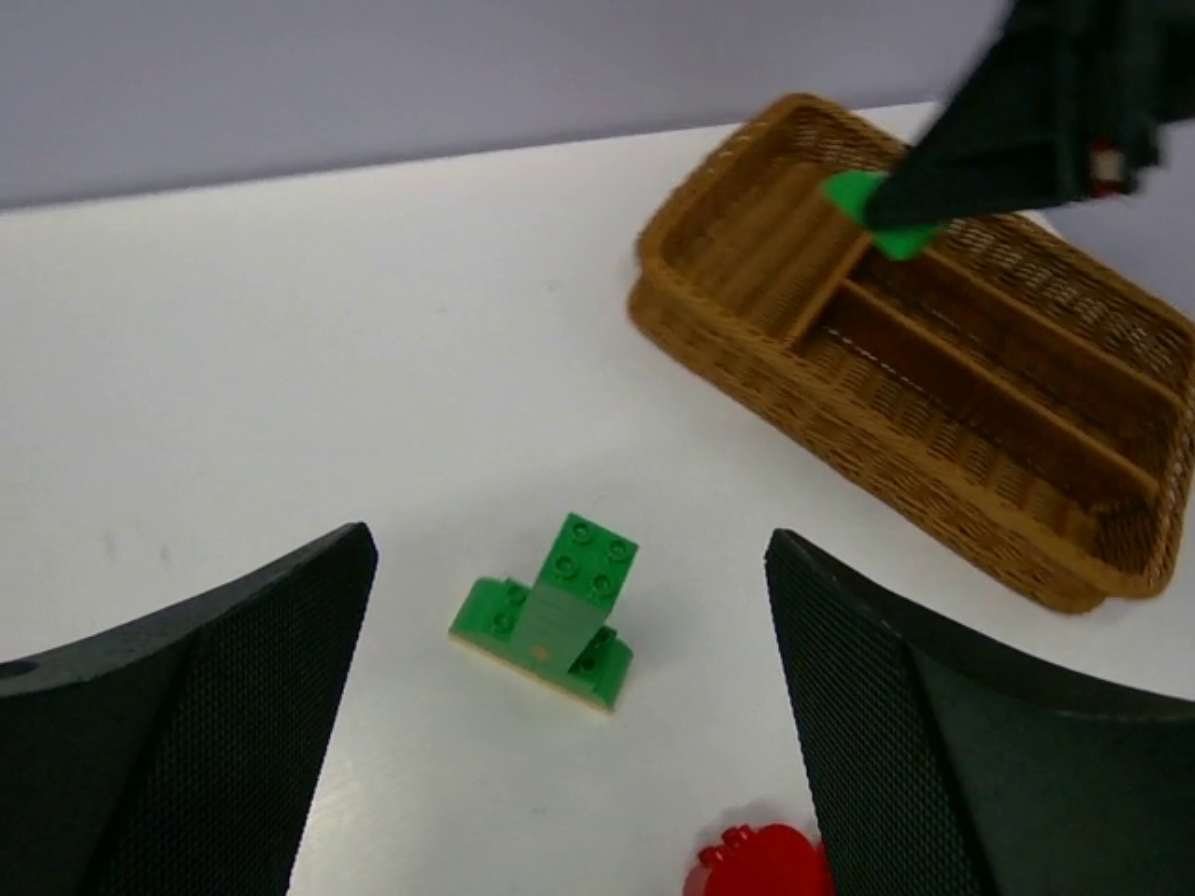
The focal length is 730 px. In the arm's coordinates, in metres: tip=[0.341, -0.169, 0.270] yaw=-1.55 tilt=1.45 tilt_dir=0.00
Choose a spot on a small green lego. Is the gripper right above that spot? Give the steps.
Small green lego: at (549, 630)
Spot straight below the gripper: (474, 756)
Offset right in the image ~ 0.023 m
Offset up in the image ~ 0.040 m
Image right, in the arm's axes = (cos(yaw), sin(yaw)) = (cos(-1.55), sin(-1.55)) = (0.021, -1.000)
Image up, in the arm's axes = (-sin(yaw), cos(yaw)) = (1.000, 0.021)
Move = offset right * image right + offset up * image up = 0.023 * (0.021, -1.000) + 0.040 * (1.000, 0.021) = (0.040, -0.022) m
Target = tip + move = (0.341, -0.169) + (0.040, -0.022) = (0.381, -0.191) m
Distance to move = sqrt(0.040**2 + (-0.022)**2) = 0.046 m
Lined up (within 0.02 m)? 0.046 >= 0.02, so no
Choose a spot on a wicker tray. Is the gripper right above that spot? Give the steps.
Wicker tray: at (990, 381)
Spot straight below the gripper: (474, 756)
Offset right in the image ~ 0.318 m
Offset up in the image ~ 0.243 m
Image right, in the arm's axes = (cos(yaw), sin(yaw)) = (cos(-1.55), sin(-1.55)) = (0.021, -1.000)
Image up, in the arm's axes = (-sin(yaw), cos(yaw)) = (1.000, 0.021)
Move = offset right * image right + offset up * image up = 0.318 * (0.021, -1.000) + 0.243 * (1.000, 0.021) = (0.250, -0.313) m
Target = tip + move = (0.341, -0.169) + (0.250, -0.313) = (0.591, -0.482) m
Distance to move = sqrt(0.250**2 + (-0.313)**2) = 0.401 m
Lined up (within 0.02 m)? 0.401 >= 0.02, so no
